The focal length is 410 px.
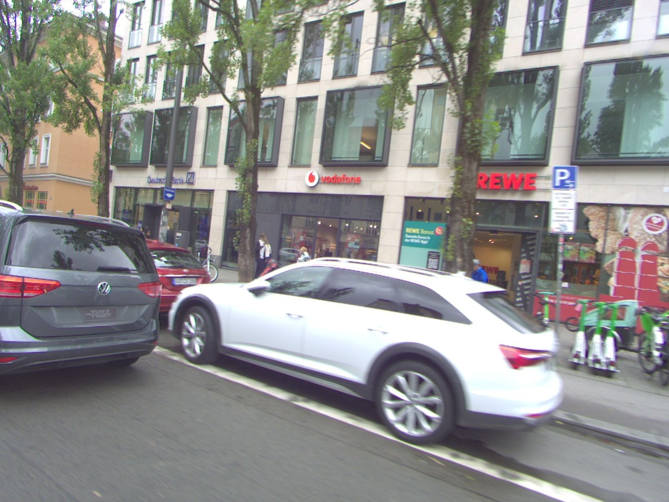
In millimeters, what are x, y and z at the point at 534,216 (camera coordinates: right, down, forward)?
(6951, -1159, 14625)

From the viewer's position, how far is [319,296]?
437 centimetres

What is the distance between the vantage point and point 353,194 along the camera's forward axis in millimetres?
17916

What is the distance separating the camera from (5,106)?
68.0ft

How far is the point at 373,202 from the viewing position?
57.5 feet

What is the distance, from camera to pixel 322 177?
60.6 feet

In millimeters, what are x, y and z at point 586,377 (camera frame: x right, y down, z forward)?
(4135, 2012, 6877)

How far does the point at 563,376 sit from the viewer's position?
673cm

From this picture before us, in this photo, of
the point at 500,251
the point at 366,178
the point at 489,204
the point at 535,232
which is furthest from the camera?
the point at 500,251

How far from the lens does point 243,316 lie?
479 centimetres

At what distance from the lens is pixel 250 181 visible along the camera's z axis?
12.0m

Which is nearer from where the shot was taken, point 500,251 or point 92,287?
point 92,287

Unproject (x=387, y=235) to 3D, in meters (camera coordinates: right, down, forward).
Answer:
(2.14, -0.59, 16.94)

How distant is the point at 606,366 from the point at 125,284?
759 cm

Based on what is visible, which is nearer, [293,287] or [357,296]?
[357,296]

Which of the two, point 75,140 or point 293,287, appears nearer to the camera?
point 293,287

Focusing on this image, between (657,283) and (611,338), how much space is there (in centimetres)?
702

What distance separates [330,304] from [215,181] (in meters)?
18.9

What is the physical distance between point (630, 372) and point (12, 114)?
2677 centimetres

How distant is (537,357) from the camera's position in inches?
134

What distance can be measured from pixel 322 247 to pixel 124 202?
45.1ft

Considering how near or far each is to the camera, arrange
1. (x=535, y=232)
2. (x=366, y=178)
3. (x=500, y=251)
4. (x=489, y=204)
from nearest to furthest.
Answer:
1. (x=535, y=232)
2. (x=489, y=204)
3. (x=366, y=178)
4. (x=500, y=251)

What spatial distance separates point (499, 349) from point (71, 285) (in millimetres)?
3523
